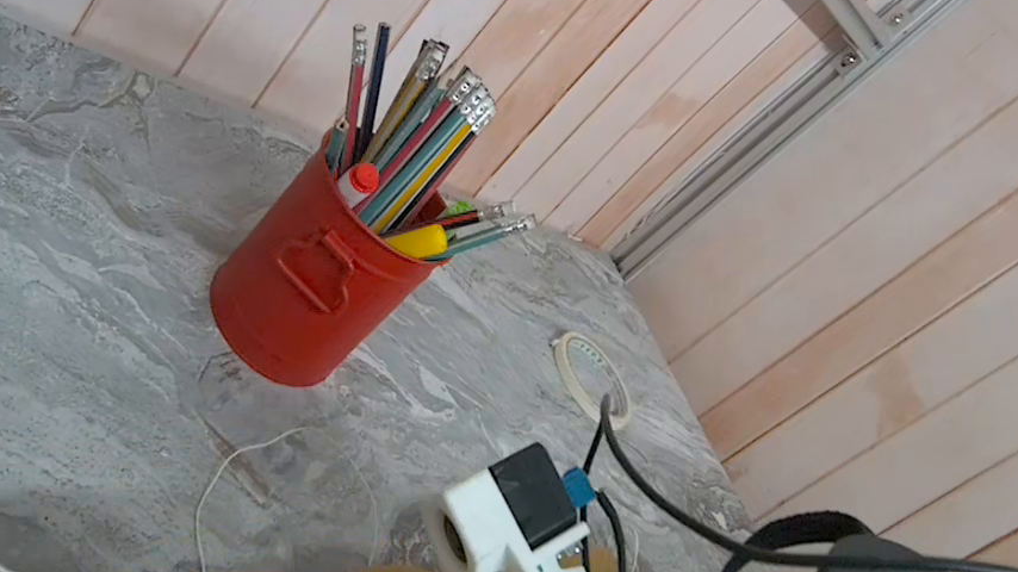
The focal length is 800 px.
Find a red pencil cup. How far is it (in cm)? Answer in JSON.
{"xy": [308, 288], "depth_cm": 42.2}
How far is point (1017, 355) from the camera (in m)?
0.760
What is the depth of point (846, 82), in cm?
89.2
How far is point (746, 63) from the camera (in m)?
0.874
